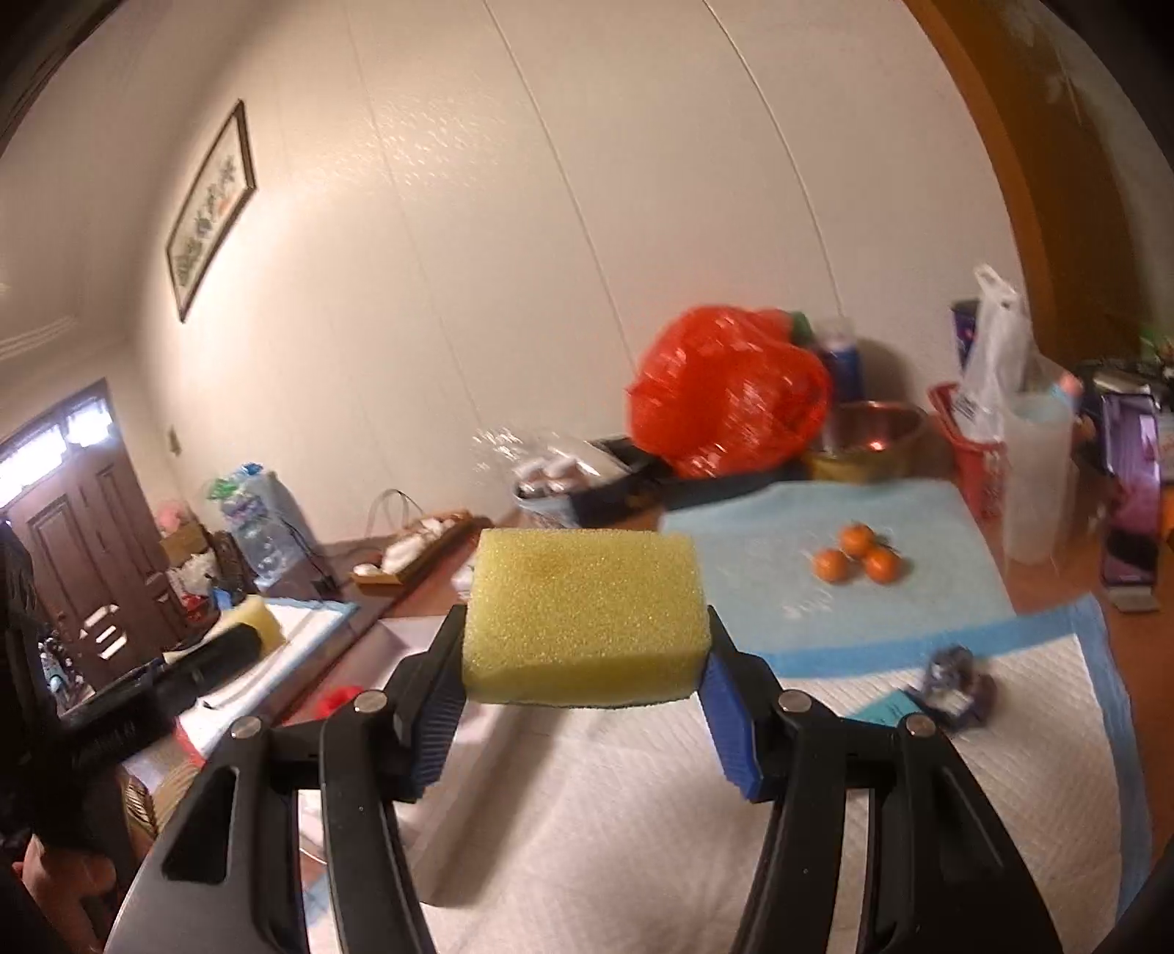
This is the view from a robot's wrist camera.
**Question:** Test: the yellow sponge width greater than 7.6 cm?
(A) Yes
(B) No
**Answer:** B

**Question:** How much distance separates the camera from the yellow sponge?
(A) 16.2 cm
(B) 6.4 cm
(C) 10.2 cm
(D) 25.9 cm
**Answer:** C

